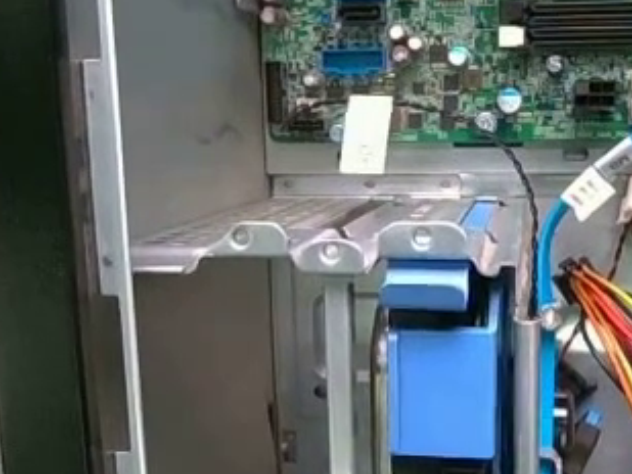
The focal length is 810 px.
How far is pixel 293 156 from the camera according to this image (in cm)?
31.0

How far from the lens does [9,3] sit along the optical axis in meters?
0.15

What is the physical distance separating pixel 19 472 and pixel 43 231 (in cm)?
4.9

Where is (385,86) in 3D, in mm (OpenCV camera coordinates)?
(26, -54, 291)

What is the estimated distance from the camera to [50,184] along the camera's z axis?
156 mm

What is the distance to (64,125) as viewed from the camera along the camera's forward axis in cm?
15.5

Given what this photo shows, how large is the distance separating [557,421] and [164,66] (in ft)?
0.57

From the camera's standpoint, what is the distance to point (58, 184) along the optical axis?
0.511ft

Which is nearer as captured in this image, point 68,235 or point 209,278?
point 68,235

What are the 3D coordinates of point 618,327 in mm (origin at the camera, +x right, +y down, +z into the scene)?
(91, 27, 234)

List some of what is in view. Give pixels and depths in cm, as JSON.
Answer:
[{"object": "disk", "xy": [444, 376], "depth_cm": 15.7}]

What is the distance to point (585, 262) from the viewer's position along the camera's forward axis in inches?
10.52

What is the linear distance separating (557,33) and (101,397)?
0.19 m

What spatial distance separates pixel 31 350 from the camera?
162 mm

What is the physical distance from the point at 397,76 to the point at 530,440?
161 millimetres

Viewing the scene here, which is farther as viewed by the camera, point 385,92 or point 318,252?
point 385,92

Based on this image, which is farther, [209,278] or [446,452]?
[209,278]

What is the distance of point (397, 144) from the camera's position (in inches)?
11.79
